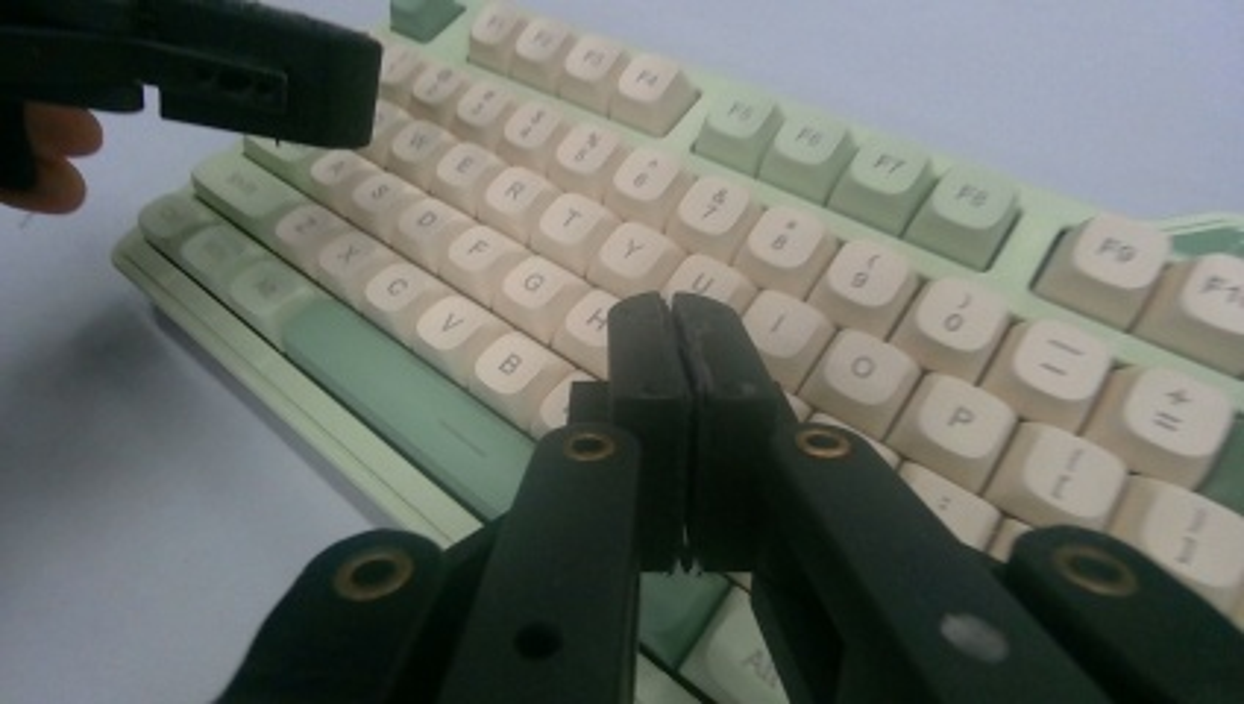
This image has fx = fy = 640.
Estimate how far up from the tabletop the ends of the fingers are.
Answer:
4.4 cm
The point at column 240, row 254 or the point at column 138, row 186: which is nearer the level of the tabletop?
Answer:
the point at column 138, row 186
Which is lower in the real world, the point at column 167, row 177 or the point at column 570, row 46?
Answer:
the point at column 167, row 177
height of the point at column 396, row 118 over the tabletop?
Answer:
3.1 cm
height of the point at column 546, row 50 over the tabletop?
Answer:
3.7 cm
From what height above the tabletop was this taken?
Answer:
14.4 cm
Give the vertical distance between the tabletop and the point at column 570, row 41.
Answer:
3.7 cm
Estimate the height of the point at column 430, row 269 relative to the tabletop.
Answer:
2.4 cm
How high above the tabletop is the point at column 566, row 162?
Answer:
3.3 cm
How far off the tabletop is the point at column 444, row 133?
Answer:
3.1 cm
